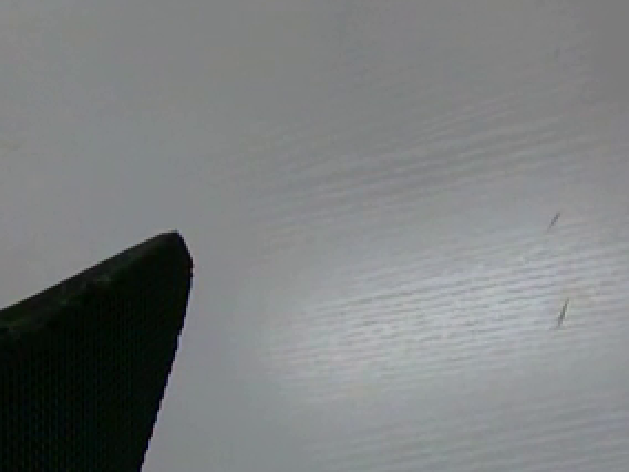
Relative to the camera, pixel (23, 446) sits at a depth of 10.6 cm.
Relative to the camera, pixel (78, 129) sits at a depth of 46.9 cm.
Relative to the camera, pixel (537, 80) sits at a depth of 34.2 cm.
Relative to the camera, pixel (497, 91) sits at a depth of 35.1 cm.
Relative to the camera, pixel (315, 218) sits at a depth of 39.6 cm.
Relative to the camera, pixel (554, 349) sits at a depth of 34.0 cm.
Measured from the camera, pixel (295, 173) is 40.1 cm away.
